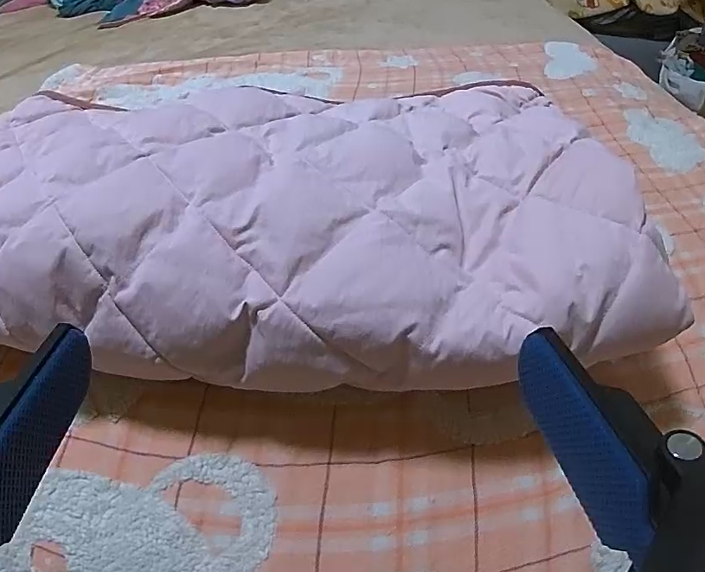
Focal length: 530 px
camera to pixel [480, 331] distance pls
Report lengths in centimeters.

about 25.7 cm

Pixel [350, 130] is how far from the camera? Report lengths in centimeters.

about 36.1 cm

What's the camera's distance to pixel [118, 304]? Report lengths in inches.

about 10.7 in

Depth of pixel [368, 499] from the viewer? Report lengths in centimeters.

about 27.1 cm

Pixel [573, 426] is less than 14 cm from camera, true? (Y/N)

Y

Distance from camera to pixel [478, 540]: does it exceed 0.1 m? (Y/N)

Y

